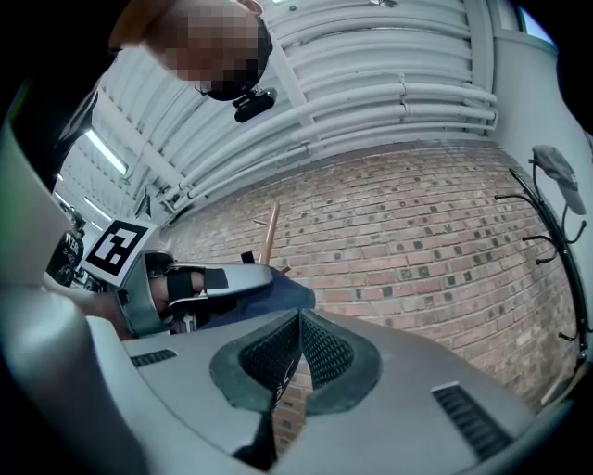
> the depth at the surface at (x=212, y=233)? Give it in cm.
~118.7 centimetres
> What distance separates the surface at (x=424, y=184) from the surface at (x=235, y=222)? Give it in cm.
~136.0 centimetres
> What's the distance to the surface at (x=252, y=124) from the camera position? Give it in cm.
~116.4 centimetres
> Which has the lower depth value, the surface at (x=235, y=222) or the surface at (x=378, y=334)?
the surface at (x=378, y=334)
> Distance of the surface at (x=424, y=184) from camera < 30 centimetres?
no
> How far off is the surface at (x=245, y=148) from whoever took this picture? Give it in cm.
~126.6 centimetres
